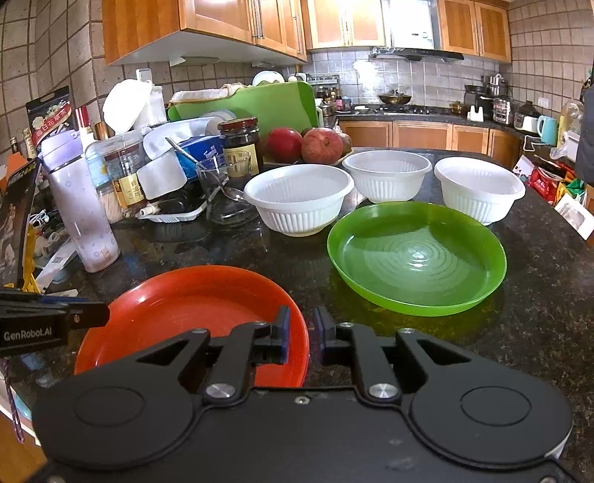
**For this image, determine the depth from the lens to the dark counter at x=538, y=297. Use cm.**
around 19.4 centimetres

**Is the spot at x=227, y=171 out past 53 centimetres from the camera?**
no

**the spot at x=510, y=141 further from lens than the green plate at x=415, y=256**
yes

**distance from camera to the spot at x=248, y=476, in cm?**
around 3.3 centimetres

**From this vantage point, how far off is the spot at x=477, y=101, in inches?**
around 82.2 inches

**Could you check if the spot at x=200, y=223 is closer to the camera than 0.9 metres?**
yes

